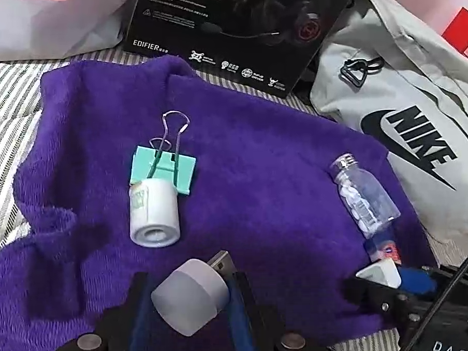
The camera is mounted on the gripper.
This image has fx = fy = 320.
Question: One statement says the teal binder clip seen at x=152, y=162 is right of the image centre; another says it is left. Which should be accepted, the second or the first? Answer in JSON.
Answer: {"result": "the second"}

Question: With y measured upward from the image's bottom edge, which of the white tape roll seen at x=155, y=220 or the teal binder clip seen at x=152, y=162 comes first when sorting by y descending? Answer in JSON.
Answer: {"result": "the teal binder clip"}

